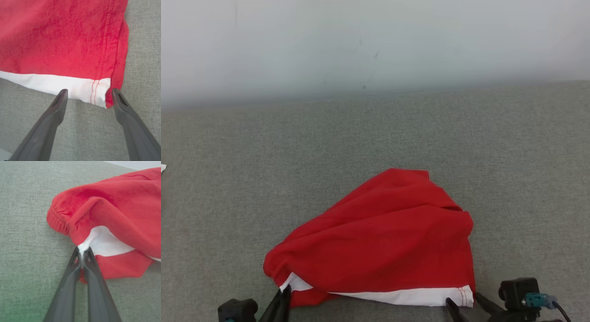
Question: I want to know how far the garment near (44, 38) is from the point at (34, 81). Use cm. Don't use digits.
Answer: Six centimetres.

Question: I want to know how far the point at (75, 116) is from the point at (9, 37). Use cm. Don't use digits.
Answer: Thirteen centimetres.

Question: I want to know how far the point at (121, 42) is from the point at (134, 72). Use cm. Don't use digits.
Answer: Four centimetres.

